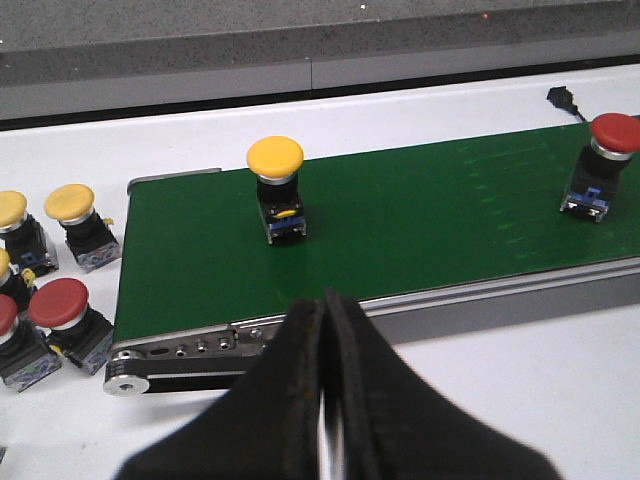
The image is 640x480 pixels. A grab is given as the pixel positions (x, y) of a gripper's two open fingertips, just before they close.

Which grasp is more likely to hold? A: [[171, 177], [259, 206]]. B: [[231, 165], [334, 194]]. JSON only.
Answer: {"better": "B", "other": "finger_hits_object"}

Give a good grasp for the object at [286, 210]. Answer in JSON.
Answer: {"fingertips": [[235, 189], [320, 180]]}

